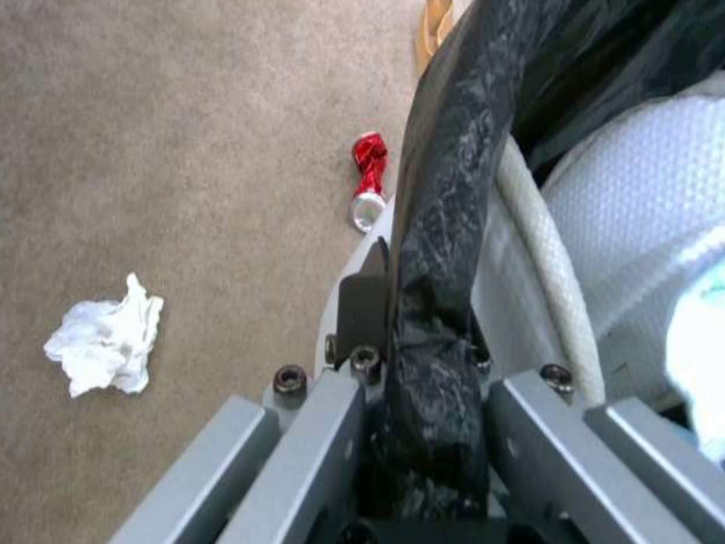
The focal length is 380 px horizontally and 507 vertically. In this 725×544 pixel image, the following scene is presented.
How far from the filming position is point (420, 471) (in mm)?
82

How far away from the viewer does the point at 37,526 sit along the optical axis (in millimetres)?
338

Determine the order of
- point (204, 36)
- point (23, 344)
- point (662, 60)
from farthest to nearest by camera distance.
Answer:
point (204, 36)
point (23, 344)
point (662, 60)

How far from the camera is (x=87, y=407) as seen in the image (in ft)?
1.246

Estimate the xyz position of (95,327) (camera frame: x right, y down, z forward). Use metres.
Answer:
(-0.278, 0.044, 0.392)

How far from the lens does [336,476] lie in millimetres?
78

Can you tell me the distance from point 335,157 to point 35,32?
415 mm

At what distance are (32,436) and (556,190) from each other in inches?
18.35

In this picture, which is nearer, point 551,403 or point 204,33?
point 551,403

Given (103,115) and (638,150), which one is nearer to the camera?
(638,150)

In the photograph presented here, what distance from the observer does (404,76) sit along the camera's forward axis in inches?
28.62

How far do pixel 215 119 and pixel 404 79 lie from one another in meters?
0.357

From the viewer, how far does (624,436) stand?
0.252 feet

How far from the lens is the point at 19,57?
0.476 m

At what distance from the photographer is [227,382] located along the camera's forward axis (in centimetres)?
43.4

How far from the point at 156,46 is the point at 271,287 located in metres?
0.329

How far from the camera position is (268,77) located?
2.000 feet

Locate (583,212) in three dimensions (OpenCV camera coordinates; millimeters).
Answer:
(104, -21, 179)

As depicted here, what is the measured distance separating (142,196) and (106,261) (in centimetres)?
7.5

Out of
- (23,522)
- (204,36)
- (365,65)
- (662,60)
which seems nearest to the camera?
(662,60)

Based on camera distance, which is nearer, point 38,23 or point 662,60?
point 662,60

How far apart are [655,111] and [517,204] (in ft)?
0.276

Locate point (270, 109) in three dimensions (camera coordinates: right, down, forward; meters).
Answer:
(-0.143, -0.190, 0.589)
